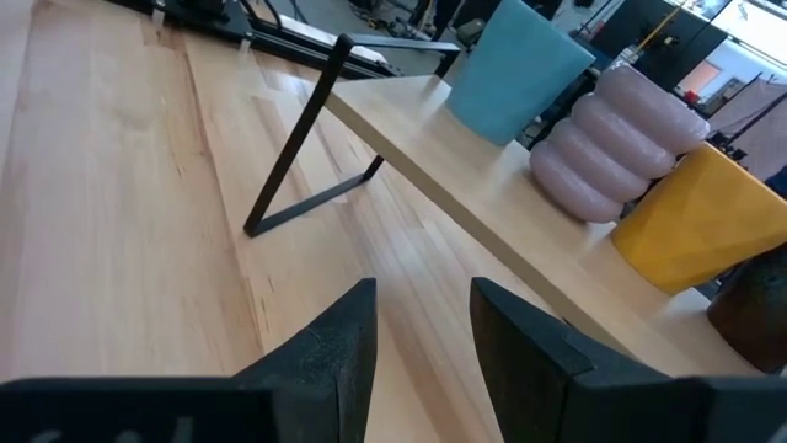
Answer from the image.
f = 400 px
side shift to align with the pale wooden board at (471, 174) = Right by 5 cm.
the pale wooden board at (471, 174) offset from the jaw tips along pointing direction = 18 cm.
